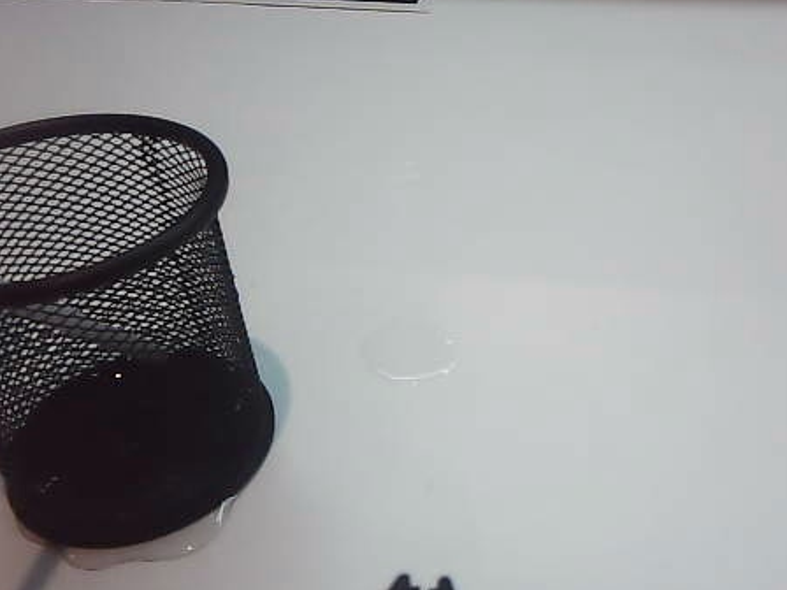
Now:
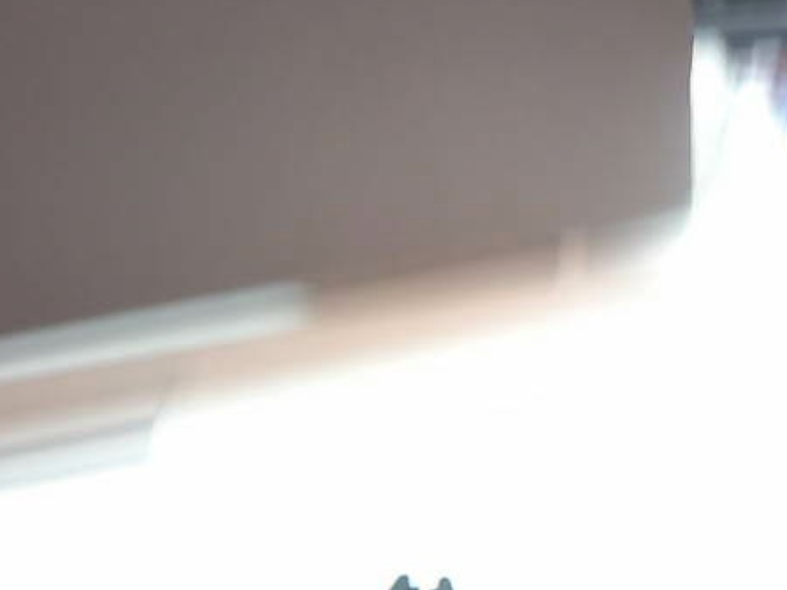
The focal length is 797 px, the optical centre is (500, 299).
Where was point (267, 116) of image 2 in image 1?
out of view
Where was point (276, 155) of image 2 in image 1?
out of view
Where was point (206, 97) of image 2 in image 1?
out of view
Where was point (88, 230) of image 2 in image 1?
out of view
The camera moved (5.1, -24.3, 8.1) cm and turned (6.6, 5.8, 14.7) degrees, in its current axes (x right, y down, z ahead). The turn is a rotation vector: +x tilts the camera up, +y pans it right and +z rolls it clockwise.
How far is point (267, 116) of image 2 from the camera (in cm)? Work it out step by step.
Same point in image 1: out of view, so can't triangulate
Estimated depth ≈ 58.5 cm
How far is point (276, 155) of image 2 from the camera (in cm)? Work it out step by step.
Same point in image 1: out of view, so can't triangulate
Estimated depth ≈ 60.0 cm
